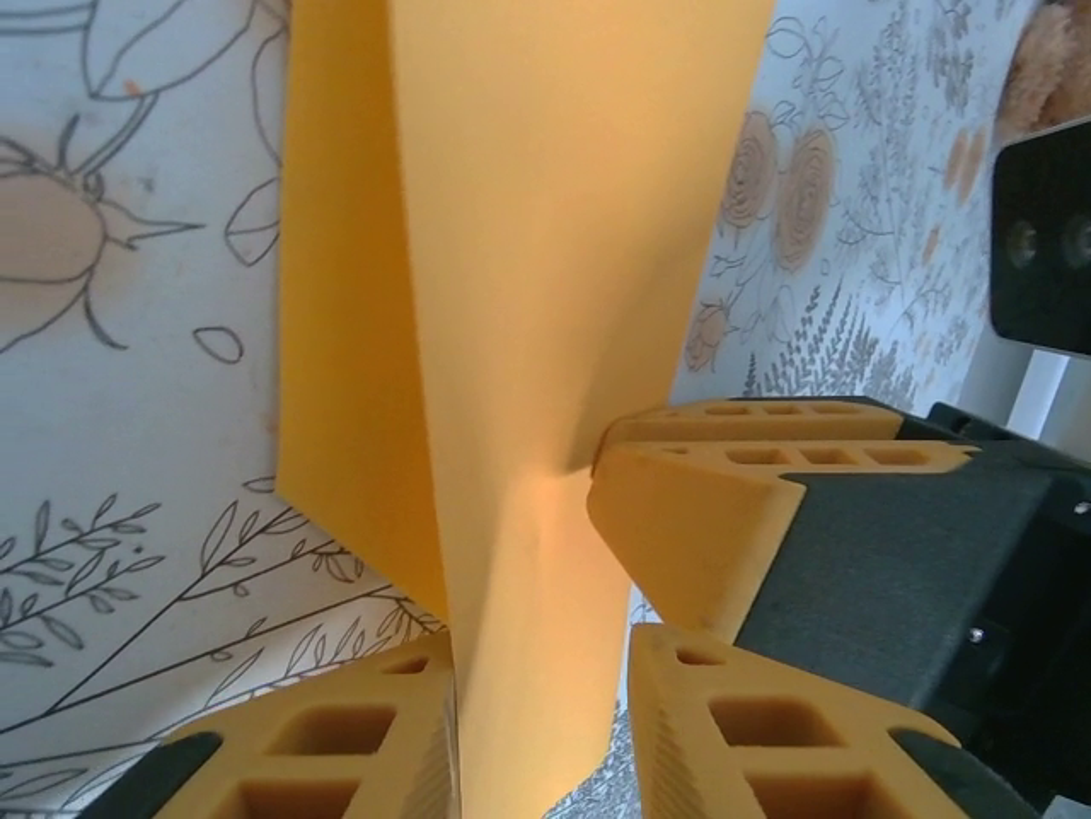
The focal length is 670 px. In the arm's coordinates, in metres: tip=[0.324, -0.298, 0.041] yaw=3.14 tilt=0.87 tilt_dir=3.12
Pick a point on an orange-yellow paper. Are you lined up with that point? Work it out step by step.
Orange-yellow paper: pixel (505, 169)
Going straight down, the gripper lands at: (451, 595)
Offset right in the image ≈ 0.020 m
Offset up in the image ≈ 0.061 m
Image right, in the arm's axes = (cos(yaw), sin(yaw)) = (cos(3.14), sin(3.14)) = (-1.000, 0.002)
Image up, in the arm's axes = (-sin(yaw), cos(yaw)) = (-0.002, -1.000)
Move = offset right · image right + offset up · image up = 0.020 · (-1.000, 0.002) + 0.061 · (-0.002, -1.000) = (-0.020, -0.061) m
Goal = tip + move = (0.324, -0.298) + (-0.020, -0.061) = (0.304, -0.359) m
Length of the move = √((-0.020)² + (-0.061)²) = 0.064 m
Lined up (within 0.02 m)? 0.064 ≥ 0.02, so no
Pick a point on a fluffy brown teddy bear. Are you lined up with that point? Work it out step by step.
Fluffy brown teddy bear: pixel (1047, 89)
Going straight down, the gripper lands at: (451, 595)
Offset right in the image ≈ 0.391 m
Offset up in the image ≈ 0.061 m
Image right, in the arm's axes = (cos(yaw), sin(yaw)) = (cos(3.14), sin(3.14)) = (-1.000, 0.002)
Image up, in the arm's axes = (-sin(yaw), cos(yaw)) = (-0.002, -1.000)
Move = offset right · image right + offset up · image up = 0.391 · (-1.000, 0.002) + 0.061 · (-0.002, -1.000) = (-0.391, -0.060) m
Goal = tip + move = (0.324, -0.298) + (-0.391, -0.060) = (-0.067, -0.358) m
Length of the move = √((-0.391)² + (-0.060)²) = 0.396 m
Lined up (within 0.02 m)? 0.396 ≥ 0.02, so no
